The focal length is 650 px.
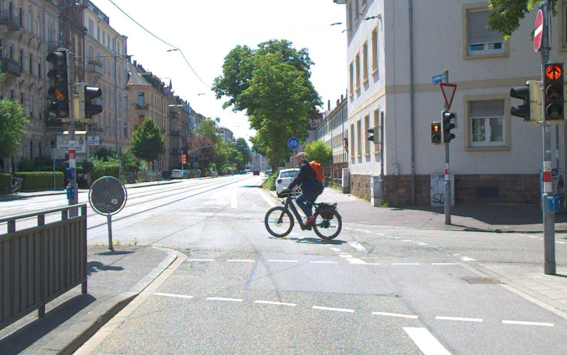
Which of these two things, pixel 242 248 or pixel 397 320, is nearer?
pixel 397 320

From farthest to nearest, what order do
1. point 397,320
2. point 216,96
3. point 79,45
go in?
point 79,45 → point 216,96 → point 397,320

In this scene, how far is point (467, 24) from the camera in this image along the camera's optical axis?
22.4m

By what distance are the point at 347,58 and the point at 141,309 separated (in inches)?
1146

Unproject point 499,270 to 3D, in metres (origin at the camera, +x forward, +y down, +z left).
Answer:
(10.14, 1.38, -3.36)

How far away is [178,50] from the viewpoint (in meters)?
24.1

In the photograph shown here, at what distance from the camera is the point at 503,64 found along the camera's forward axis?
21.9 meters

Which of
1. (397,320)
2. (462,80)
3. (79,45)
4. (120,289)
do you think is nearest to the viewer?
(397,320)

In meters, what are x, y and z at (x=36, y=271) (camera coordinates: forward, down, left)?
(6.00, 0.82, 2.28)

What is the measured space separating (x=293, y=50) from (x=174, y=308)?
5894cm

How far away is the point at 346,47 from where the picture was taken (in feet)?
115

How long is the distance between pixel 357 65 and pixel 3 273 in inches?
1075

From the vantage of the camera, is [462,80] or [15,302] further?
[462,80]

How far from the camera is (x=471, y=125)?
22.5 metres

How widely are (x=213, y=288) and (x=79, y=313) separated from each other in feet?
7.82

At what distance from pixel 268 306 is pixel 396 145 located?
16504mm

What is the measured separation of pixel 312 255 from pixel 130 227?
7.12 meters

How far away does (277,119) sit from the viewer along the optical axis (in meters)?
51.8

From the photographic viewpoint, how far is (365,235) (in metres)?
15.2

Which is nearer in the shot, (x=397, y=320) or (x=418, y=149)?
(x=397, y=320)

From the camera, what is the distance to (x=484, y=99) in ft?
72.9

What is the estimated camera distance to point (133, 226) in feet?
57.4

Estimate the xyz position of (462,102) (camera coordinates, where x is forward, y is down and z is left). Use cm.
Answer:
(2245, -245, -620)
